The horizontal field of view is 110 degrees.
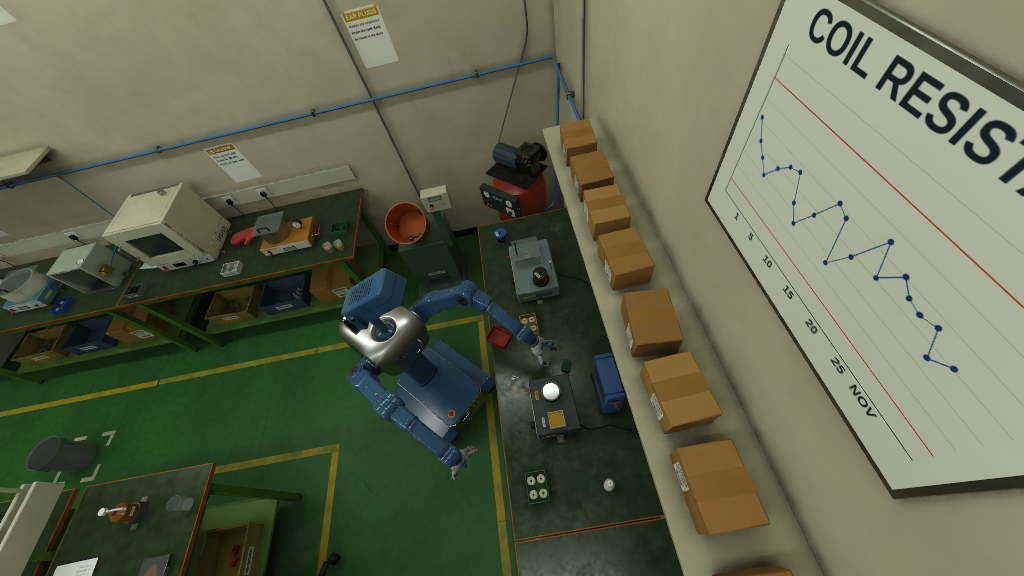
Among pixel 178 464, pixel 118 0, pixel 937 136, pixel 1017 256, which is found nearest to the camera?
pixel 1017 256

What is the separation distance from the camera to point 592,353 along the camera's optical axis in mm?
1892

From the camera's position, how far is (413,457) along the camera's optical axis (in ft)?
8.279

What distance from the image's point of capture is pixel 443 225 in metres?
2.669

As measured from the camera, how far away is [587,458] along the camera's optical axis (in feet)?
5.357

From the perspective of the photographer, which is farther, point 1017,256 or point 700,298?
point 700,298

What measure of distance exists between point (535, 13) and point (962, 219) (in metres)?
2.355

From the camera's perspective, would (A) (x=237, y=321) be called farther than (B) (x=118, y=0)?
Yes

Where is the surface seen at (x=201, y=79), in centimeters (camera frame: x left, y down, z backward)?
(184.7, -124.0, -217.1)

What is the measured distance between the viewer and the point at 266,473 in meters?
2.622

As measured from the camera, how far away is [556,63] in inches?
88.02

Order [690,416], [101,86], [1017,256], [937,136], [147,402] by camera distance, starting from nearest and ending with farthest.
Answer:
1. [1017,256]
2. [937,136]
3. [690,416]
4. [101,86]
5. [147,402]

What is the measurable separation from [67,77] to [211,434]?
247.3 cm

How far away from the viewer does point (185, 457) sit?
2.784 m

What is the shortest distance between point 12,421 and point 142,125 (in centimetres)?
313.7

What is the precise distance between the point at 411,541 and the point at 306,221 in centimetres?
228.8

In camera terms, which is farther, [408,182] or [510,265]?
[408,182]

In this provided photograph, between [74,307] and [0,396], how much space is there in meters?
1.873

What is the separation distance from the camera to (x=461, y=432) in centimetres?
256.4

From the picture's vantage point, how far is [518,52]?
229.0 centimetres

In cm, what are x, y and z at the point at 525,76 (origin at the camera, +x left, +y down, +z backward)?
(-8.9, -140.0, -241.6)

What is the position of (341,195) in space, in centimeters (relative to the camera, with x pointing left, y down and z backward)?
(136.8, -74.2, -292.8)

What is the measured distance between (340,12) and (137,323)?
2.807m
